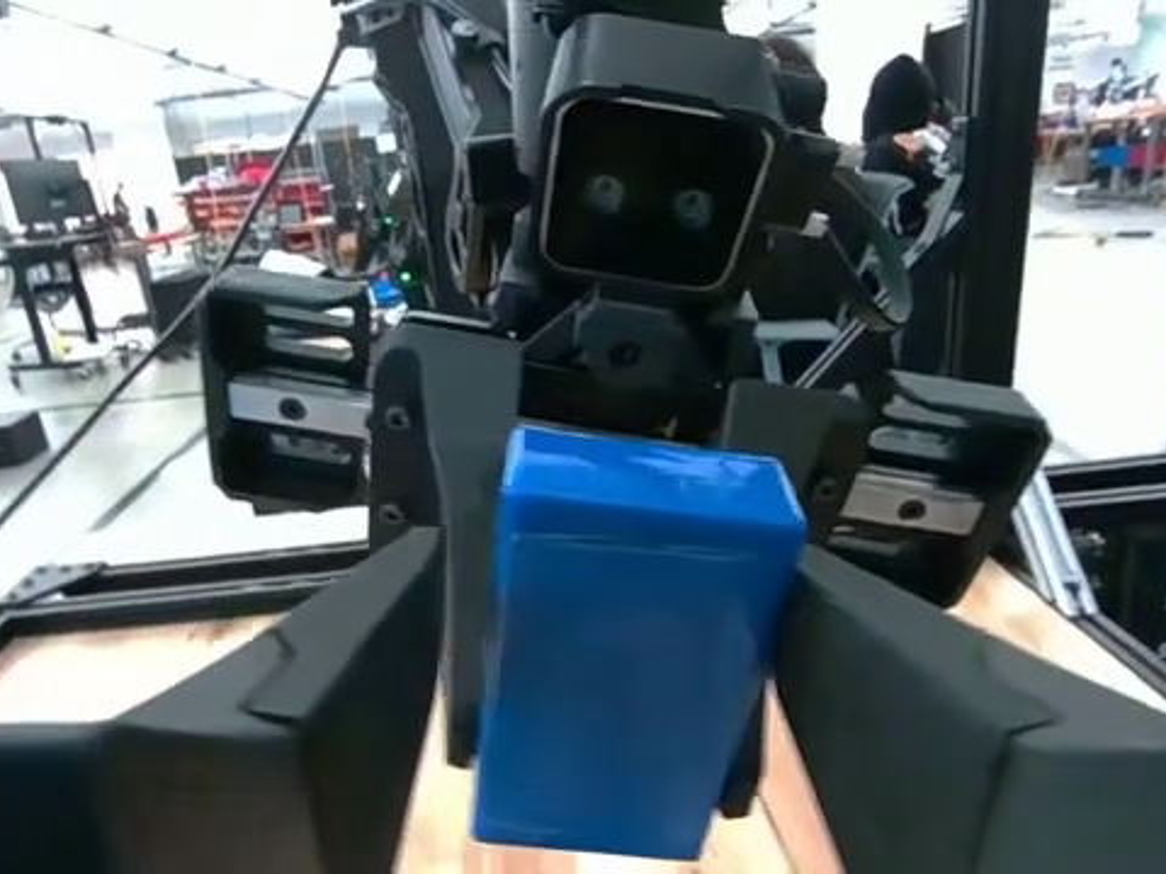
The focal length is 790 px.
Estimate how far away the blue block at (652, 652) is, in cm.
9.8
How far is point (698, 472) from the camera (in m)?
0.096
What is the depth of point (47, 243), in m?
4.629
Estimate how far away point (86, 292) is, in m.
4.735
